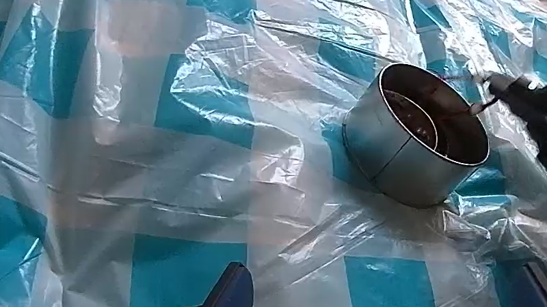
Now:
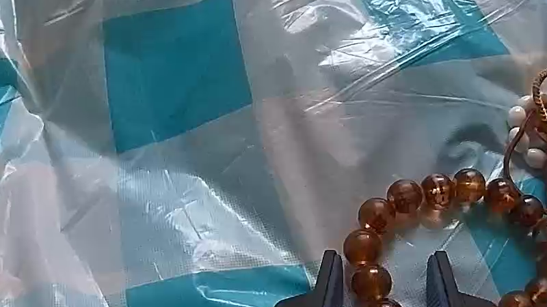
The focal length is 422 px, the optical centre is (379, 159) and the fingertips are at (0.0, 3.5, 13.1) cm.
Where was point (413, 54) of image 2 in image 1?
out of view
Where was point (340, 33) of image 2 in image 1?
out of view
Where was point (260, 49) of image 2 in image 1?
out of view
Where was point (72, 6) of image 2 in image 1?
[108, 195]
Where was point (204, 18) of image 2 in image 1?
[221, 261]
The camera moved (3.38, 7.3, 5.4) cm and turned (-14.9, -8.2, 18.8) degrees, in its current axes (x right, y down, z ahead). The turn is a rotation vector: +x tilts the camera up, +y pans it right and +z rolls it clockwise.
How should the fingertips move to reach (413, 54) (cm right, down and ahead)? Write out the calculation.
Match in image 1: out of view, so can't triangulate
Depth by eye ~ 16.3 cm
Right of the camera = (x - centre x) * depth / focal length = (413 - 379) * 16.3 / 422 = 1.3 cm
Down from the camera = (y - centre y) * depth / focal length = (54 - 159) * 16.3 / 422 = -4.1 cm
From the fingertips = (right, down, depth) - fingertips = (1.3, -4.1, 16.3) - (0.0, 3.5, 13.1) = (1.3, -7.6, 3.2) cm
Between the fingers? no
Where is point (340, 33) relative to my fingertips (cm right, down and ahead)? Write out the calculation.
Match in image 1: out of view, so can't triangulate
Depth by eye ~ 15.8 cm
Right of the camera ~ -1.5 cm
Down from the camera ~ -4.9 cm
From the fingertips = (right, down, depth) - fingertips = (-1.5, -4.9, 15.8) - (0.0, 3.5, 13.1) = (-1.5, -8.4, 2.7) cm
Between the fingers? no
